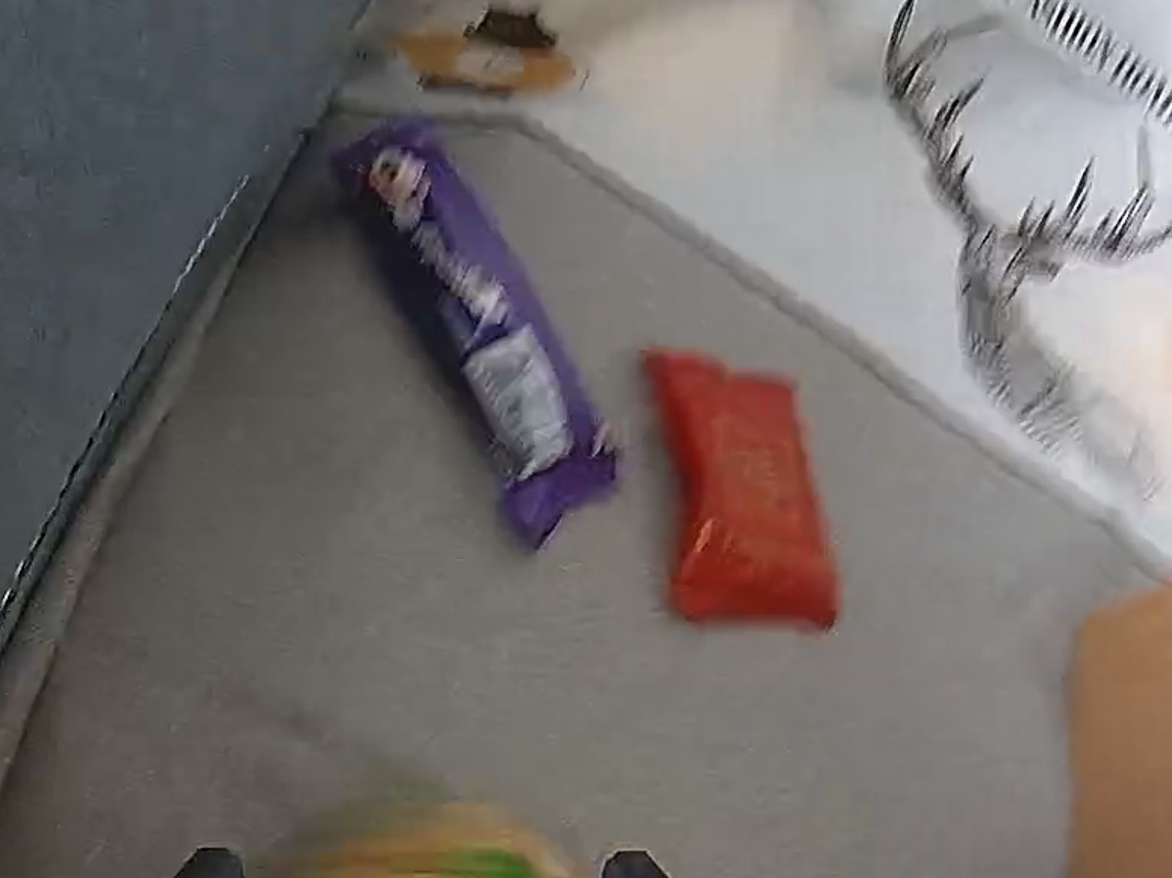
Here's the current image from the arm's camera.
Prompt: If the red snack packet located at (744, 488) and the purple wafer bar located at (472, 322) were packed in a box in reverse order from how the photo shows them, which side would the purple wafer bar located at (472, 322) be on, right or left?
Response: right

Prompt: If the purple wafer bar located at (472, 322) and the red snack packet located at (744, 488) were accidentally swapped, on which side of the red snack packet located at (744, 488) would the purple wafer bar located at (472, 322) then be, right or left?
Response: right

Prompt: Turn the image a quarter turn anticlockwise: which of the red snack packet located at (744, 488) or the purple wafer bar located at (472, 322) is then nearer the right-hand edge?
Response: the red snack packet

